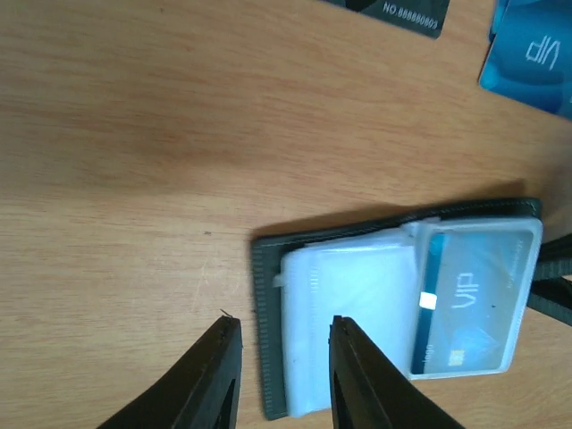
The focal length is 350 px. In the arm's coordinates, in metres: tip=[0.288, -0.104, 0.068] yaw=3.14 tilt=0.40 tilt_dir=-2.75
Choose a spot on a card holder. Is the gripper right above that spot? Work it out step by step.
Card holder: at (269, 250)
Where the gripper would land: (235, 252)
Offset right in the image ≈ 0.014 m
Offset up in the image ≈ 0.000 m
Image right, in the arm's axes = (cos(yaw), sin(yaw)) = (cos(3.14), sin(3.14)) = (-1.000, 0.002)
Image up, in the arm's axes = (-sin(yaw), cos(yaw)) = (-0.002, -1.000)
Move = offset right × image right + offset up × image up = 0.014 × (-1.000, 0.002) + 0.000 × (-0.002, -1.000) = (-0.014, 0.000) m
Target = tip + move = (0.288, -0.104) + (-0.014, 0.000) = (0.274, -0.104) m
Length of the move = √((-0.014)² + 0.000²) = 0.014 m
Lined up (within 0.02 m)? 0.014 < 0.02, so yes
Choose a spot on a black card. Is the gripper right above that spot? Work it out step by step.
Black card: at (422, 17)
Where the gripper would land: (235, 252)
Offset right in the image ≈ 0.081 m
Offset up in the image ≈ 0.095 m
Image right, in the arm's axes = (cos(yaw), sin(yaw)) = (cos(3.14), sin(3.14)) = (-1.000, 0.002)
Image up, in the arm's axes = (-sin(yaw), cos(yaw)) = (-0.002, -1.000)
Move = offset right × image right + offset up × image up = 0.081 × (-1.000, 0.002) + 0.095 × (-0.002, -1.000) = (-0.081, -0.095) m
Target = tip + move = (0.288, -0.104) + (-0.081, -0.095) = (0.207, -0.199) m
Length of the move = √((-0.081)² + (-0.095)²) = 0.125 m
Lined up (within 0.02 m)? 0.125 ≥ 0.02, so no
